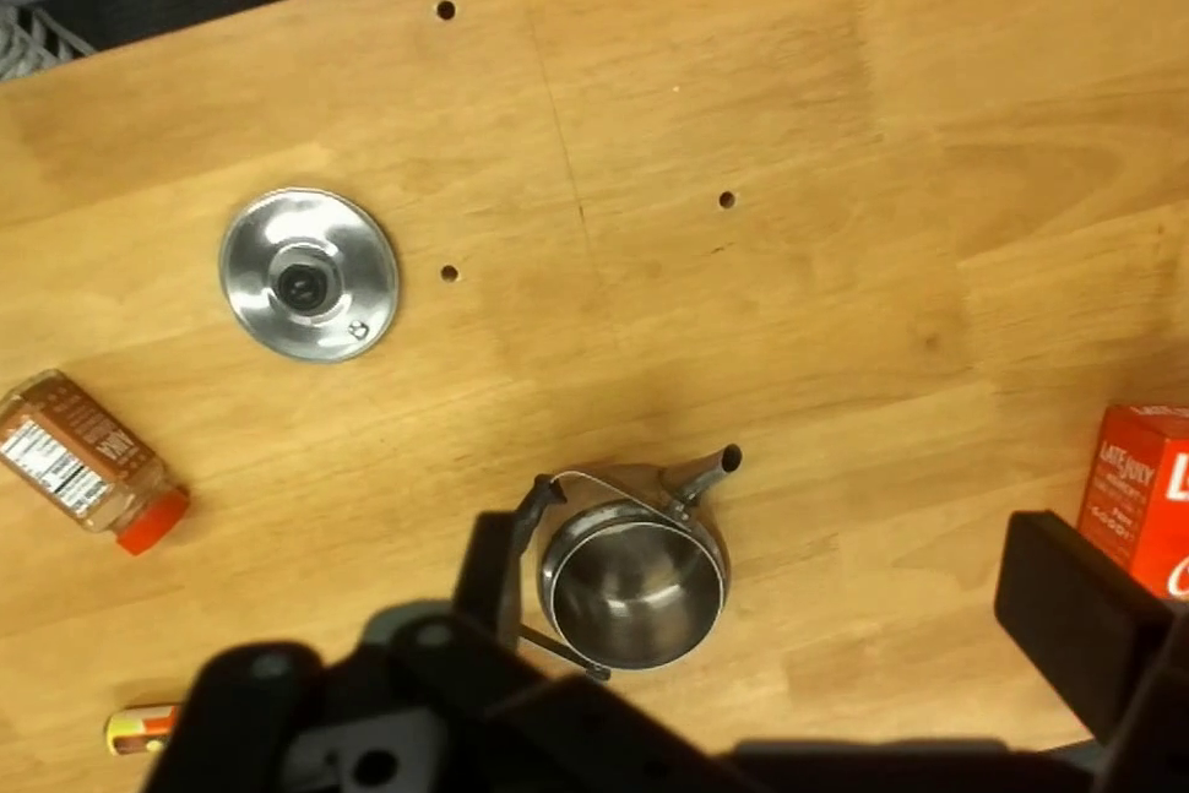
Comparing the upright pot at x=635, y=592 and the lid at x=309, y=276, the smaller distance from the camera belongs to the lid.
The real-world distance between the upright pot at x=635, y=592 and the spice bottle at x=77, y=460 is approximately 0.319 m.
For the spice bottle at x=77, y=460, the width is 0.056 m.
